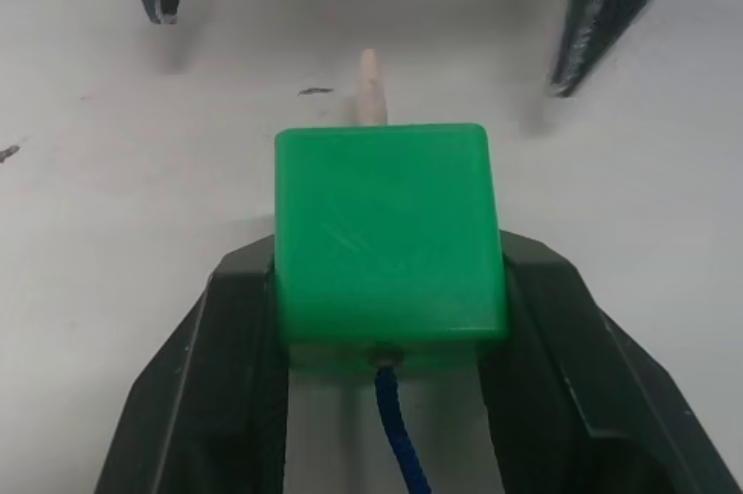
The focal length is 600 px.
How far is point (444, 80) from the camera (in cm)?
11.6
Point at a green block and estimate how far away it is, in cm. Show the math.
Pixel: (391, 227)
Opposite edges: (274, 254), (500, 239)
Apparent size = √((500 − 274)² + (254 − 239)²) = 226 px
Physical size ≈ 2.8 cm
Depth = focal length × physical size / apparent size = 600 × 2.8 / 226 = 7.4 cm
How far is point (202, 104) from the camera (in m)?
0.120
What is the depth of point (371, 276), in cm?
7.3
